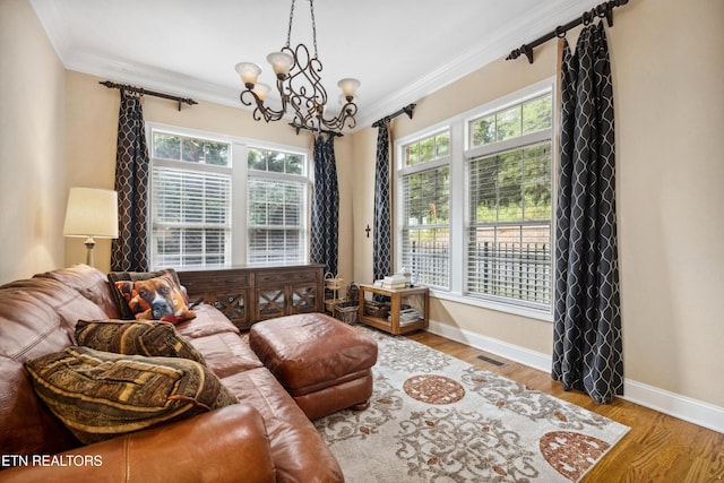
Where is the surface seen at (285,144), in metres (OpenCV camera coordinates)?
(-1.07, -1.36, 4.56)

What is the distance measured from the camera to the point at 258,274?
12.8 ft

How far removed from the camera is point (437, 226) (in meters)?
3.86

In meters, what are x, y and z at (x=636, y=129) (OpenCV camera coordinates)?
(1.89, -0.77, 2.25)

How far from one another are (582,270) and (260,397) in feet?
7.65

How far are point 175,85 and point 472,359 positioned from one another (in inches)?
172

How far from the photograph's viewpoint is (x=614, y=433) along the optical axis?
1.90 m

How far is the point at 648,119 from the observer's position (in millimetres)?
2199

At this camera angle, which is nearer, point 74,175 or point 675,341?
point 675,341

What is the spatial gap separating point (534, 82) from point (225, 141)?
11.5 feet

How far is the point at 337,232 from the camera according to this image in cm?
489

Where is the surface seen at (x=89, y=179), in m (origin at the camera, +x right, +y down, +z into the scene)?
(-2.83, -0.65, 3.40)

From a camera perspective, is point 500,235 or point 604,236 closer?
point 604,236

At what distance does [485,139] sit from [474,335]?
2010mm

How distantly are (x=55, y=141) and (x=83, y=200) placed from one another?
801mm

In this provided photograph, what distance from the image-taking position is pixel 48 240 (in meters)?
2.82

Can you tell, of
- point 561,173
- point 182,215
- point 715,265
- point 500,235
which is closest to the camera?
point 715,265

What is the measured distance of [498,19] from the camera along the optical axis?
2797mm

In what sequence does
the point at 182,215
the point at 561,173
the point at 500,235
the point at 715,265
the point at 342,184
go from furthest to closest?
1. the point at 342,184
2. the point at 182,215
3. the point at 500,235
4. the point at 561,173
5. the point at 715,265

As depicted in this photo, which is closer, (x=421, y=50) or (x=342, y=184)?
(x=421, y=50)

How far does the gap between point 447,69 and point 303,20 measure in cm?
159

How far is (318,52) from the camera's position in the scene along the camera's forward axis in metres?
3.24

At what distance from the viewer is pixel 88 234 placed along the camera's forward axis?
8.82 feet
